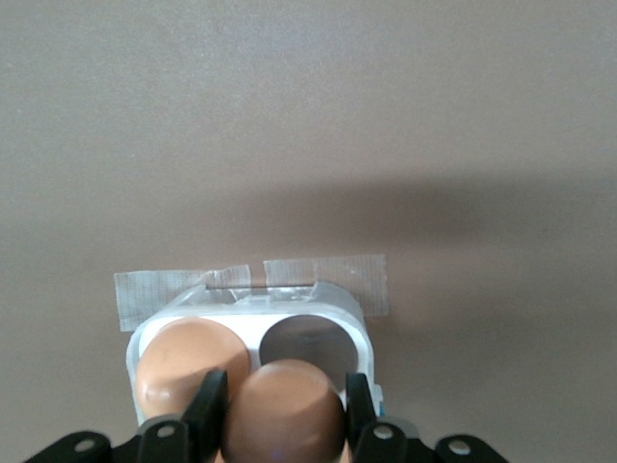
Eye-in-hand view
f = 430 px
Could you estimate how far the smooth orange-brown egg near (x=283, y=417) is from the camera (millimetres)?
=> about 129 mm
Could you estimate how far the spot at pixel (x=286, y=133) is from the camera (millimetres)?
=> about 190 mm
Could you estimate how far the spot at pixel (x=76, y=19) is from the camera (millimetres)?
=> about 185 mm
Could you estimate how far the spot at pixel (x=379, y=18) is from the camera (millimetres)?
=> about 177 mm
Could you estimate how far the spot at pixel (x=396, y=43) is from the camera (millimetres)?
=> about 179 mm
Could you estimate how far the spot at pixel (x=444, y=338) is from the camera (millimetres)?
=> about 205 mm
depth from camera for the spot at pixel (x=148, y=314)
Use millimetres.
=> about 212 mm
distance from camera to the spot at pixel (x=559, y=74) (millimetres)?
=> about 177 mm
